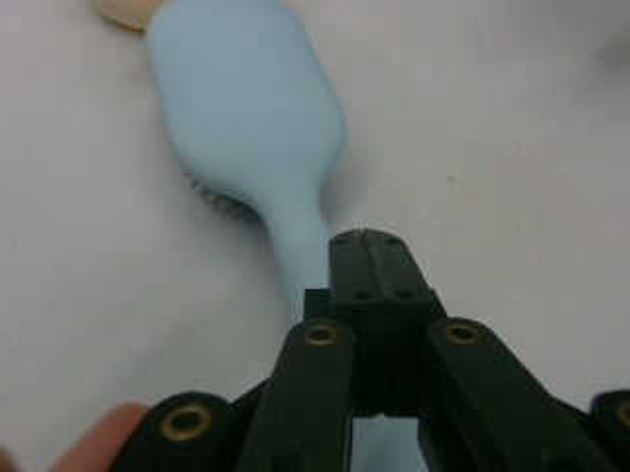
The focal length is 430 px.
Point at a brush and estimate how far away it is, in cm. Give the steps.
Location: (251, 109)
Endpoints: (197, 178), (341, 106)
Size in pixels = √((341 - 197)² + (178 - 106)²) = 161 px
Actual size ≈ 6.7 cm
Distance from the camera = focal length · actual size / size in pixels = 430 · 6.7 / 161 = 17.9 cm
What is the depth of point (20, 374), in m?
0.146
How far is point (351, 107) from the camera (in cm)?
23.4
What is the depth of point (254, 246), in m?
0.182
